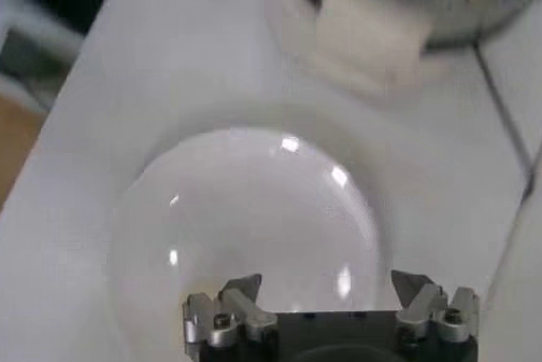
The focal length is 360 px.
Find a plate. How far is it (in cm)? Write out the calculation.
Location: (243, 206)
Endpoints: (113, 304), (355, 187)
Apparent size = sqrt((355 - 113)^2 + (304 - 187)^2) = 269 px
Physical size ≈ 30.7 cm
Depth = focal length * physical size / apparent size = 360 * 30.7 / 269 = 41.1 cm
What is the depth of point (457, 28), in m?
0.27
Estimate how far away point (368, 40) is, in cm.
25.9
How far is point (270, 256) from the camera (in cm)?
43.4
